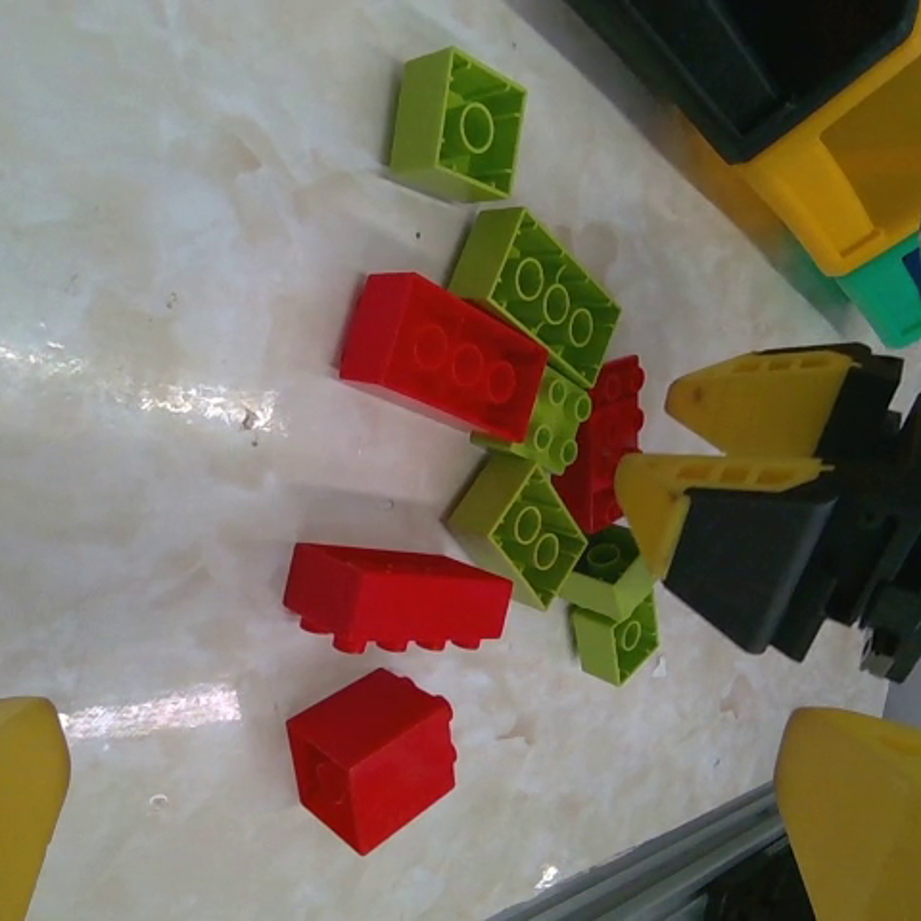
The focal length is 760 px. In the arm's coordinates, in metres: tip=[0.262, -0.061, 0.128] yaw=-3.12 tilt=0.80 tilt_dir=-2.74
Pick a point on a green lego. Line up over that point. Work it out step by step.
Green lego: pixel (459, 110)
Where the gripper would land: (79, 544)
Error right in the image ≈ 0.099 m
Error up in the image ≈ 0.109 m
Image right, in the arm's axes = (cos(yaw), sin(yaw)) = (cos(-3.12), sin(-3.12)) = (-1.000, -0.022)
Image up, in the arm's axes = (-sin(yaw), cos(yaw)) = (0.022, -1.000)
Move = error right · image right + error up · image up = 0.099 · (-1.000, -0.022) + 0.109 · (0.022, -1.000) = (-0.097, -0.111) m
New position = tip + move = (0.262, -0.061) + (-0.097, -0.111) = (0.165, -0.172) m
Distance to move = √((-0.097)² + (-0.111)²) = 0.147 m
Lined up before moving (within 0.02 m)? 0.147 ≥ 0.02, so no
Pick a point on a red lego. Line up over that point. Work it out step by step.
Red lego: pixel (375, 756)
Where the gripper would land: (79, 544)
Error right in the image ≈ 0.065 m
Error up in the image ≈ -0.067 m
Image right, in the arm's axes = (cos(yaw), sin(yaw)) = (cos(-3.12), sin(-3.12)) = (-1.000, -0.022)
Image up, in the arm's axes = (-sin(yaw), cos(yaw)) = (0.022, -1.000)
Move = error right · image right + error up · image up = 0.065 · (-1.000, -0.022) + (-0.067) · (0.022, -1.000) = (-0.066, 0.066) m
New position = tip + move = (0.262, -0.061) + (-0.066, 0.066) = (0.196, 0.005) m
Distance to move = √((-0.066)² + 0.066²) = 0.093 m
Lined up before moving (within 0.02 m)? 0.093 ≥ 0.02, so no
